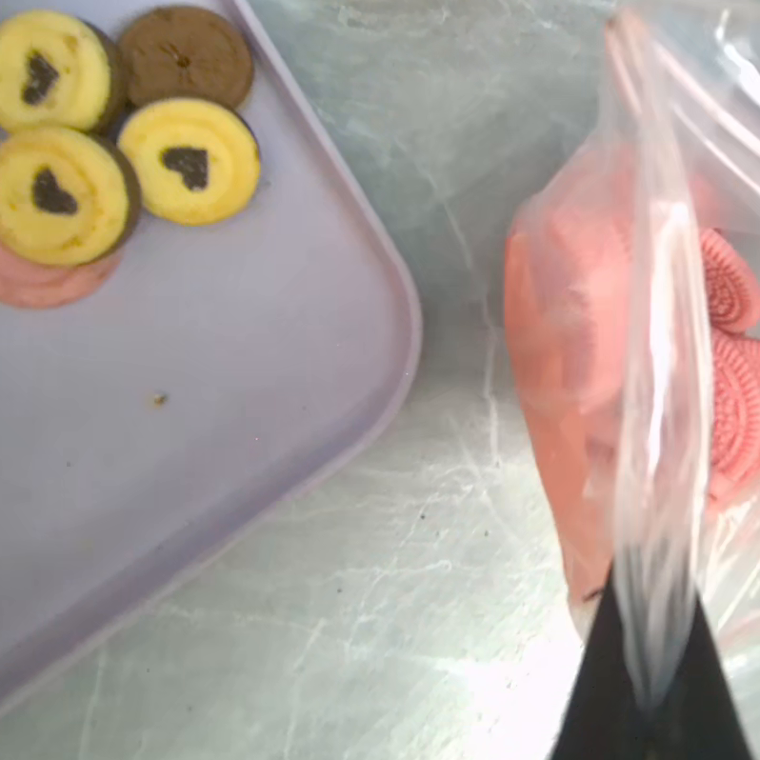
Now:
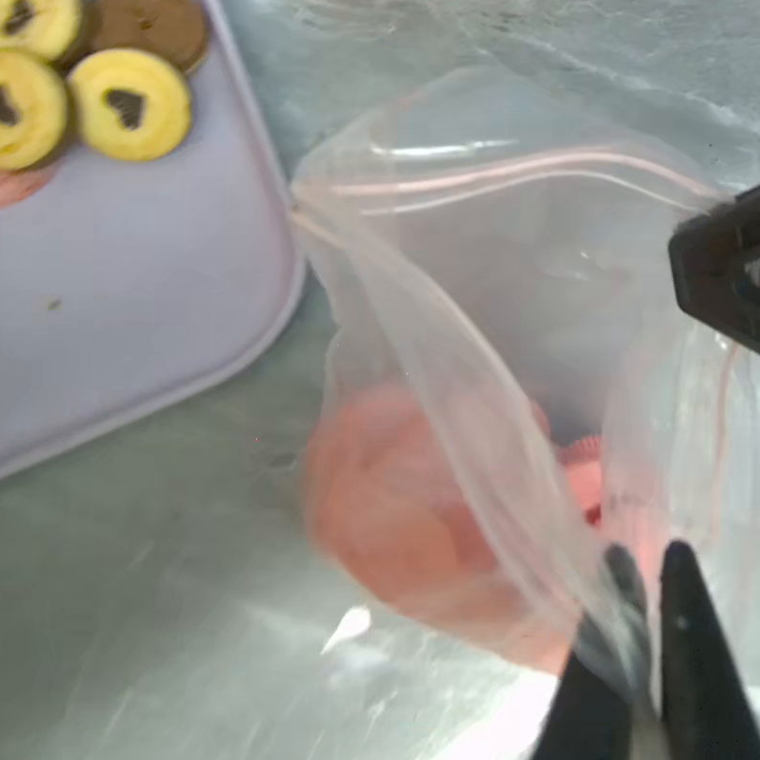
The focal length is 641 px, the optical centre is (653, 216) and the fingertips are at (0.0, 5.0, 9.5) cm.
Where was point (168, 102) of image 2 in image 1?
[232, 151]
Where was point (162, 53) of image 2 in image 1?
[211, 95]
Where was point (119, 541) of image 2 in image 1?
[289, 626]
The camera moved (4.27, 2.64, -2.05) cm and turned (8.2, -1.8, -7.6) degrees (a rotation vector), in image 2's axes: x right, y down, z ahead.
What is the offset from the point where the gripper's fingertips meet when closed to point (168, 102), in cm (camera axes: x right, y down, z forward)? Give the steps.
In image 1: (232, 151)
Lens distortion: small
Corrected for the turn = (232, 151) rotated by (-8.2, 1.8, 7.6) degrees = (270, 191)
Disparity in x = 270 - 168 = 102 px
Pixels from centre = 270 - 653 = -383 px
Depth = (focal length · move right - pixels from centre · move ahead) / disparity = (641 · 4.27 - (-383) · (-2.05)) / 102 = (2737.07 - 785.15) / 102 = 1951.92 / 102 = 19.1 cm
Right of the camera ≈ -14.4 cm
Down from the camera ≈ -3.2 cm
From the fingertips = (right, down, depth) - fingertips = (-14.4, -3.2, 19.1) - (0.0, 5.0, 9.5) = (-14.4, -8.2, 9.6) cm
Between the fingers? no
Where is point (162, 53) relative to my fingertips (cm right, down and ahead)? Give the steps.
In image 1: (211, 95)
Lens distortion: small
Corrected for the turn = (211, 95) rotated by (-8.2, 1.8, 7.6) degrees = (262, 136)
Disparity in x = 262 - 162 = 100 px
Pixels from centre = 262 - 653 = -391 px
Depth = (focal length · move right - pixels from centre · move ahead) / disparity = (641 · 4.27 - (-391) · (-2.05)) / 100 = (2737.07 - 801.55) / 100 = 1935.52 / 100 = 19.4 cm
Right of the camera ≈ -14.8 cm
Down from the camera ≈ -4.6 cm
From the fingertips = (right, down, depth) - fingertips = (-14.8, -4.6, 19.4) - (0.0, 5.0, 9.5) = (-14.8, -9.6, 9.9) cm
Between the fingers? no
